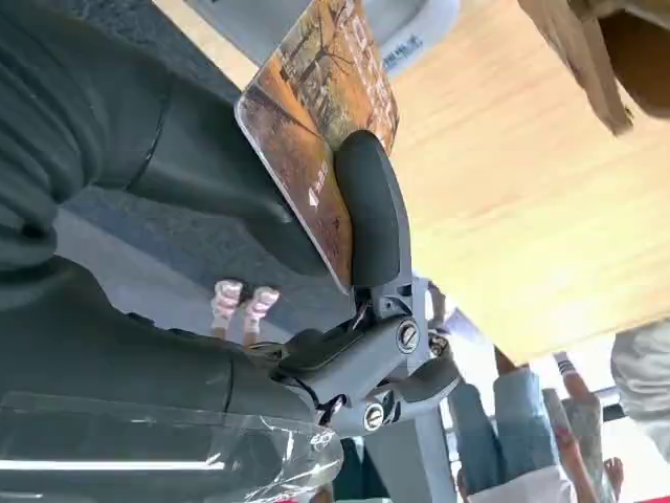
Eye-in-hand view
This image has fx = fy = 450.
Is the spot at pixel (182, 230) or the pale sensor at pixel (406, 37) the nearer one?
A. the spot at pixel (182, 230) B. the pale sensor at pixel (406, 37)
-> B
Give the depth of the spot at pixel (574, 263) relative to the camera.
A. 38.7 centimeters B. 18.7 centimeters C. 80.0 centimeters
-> A
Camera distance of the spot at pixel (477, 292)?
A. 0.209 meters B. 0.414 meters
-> B
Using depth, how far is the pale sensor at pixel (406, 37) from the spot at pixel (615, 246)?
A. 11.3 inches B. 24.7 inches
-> A
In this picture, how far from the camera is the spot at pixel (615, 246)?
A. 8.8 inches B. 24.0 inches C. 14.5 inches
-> C
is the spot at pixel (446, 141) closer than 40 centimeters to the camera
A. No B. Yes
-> B
